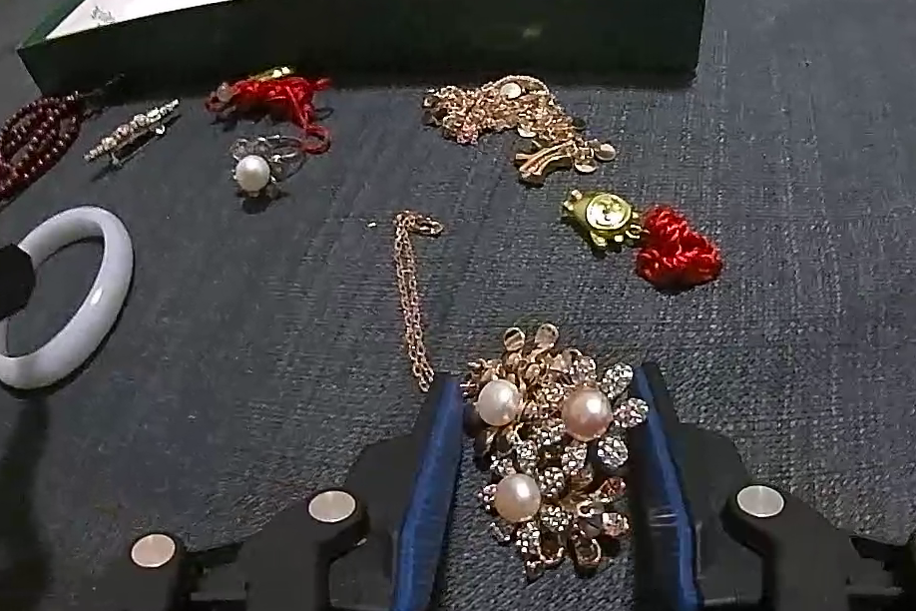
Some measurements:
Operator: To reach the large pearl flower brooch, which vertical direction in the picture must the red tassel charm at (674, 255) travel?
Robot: down
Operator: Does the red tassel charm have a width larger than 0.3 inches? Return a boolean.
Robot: True
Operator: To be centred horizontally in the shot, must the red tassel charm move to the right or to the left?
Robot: left
